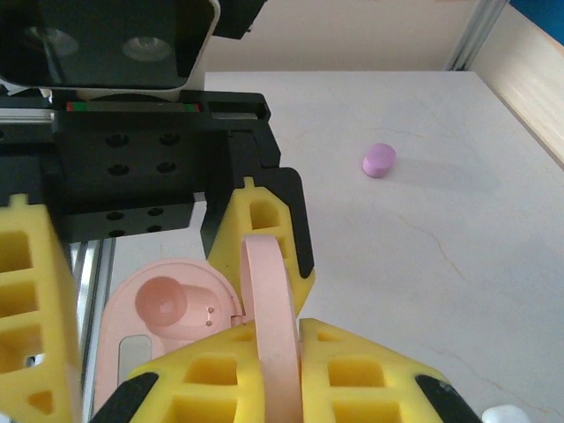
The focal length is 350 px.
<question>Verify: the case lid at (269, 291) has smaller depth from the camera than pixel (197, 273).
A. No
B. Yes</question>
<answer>B</answer>
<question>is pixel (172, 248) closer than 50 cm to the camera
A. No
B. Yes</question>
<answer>B</answer>
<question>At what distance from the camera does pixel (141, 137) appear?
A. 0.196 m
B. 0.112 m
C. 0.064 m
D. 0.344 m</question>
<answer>B</answer>
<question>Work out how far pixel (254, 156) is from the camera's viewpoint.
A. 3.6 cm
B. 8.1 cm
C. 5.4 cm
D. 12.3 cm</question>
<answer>D</answer>
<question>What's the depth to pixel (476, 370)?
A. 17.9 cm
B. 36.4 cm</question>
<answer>B</answer>
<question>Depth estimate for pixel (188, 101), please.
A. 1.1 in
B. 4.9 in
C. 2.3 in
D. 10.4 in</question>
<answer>B</answer>
